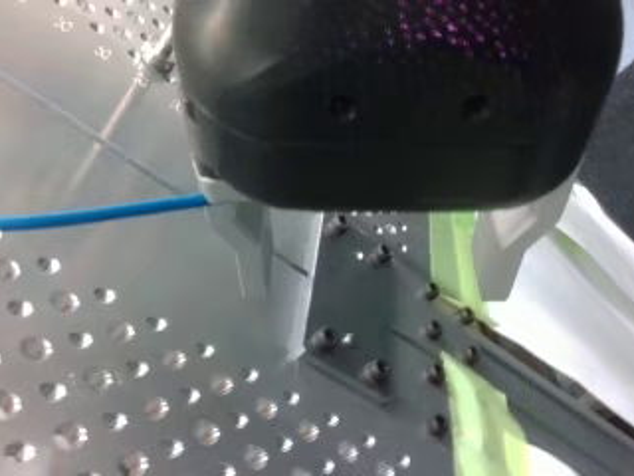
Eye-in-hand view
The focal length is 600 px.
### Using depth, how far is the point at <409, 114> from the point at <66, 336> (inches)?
5.8 in

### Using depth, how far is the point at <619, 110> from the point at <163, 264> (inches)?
30.3 in

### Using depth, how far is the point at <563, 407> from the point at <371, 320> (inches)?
7.0 in

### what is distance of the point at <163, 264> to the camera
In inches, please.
9.1 in

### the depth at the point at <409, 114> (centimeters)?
8.1 cm

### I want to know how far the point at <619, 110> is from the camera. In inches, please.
32.0 in

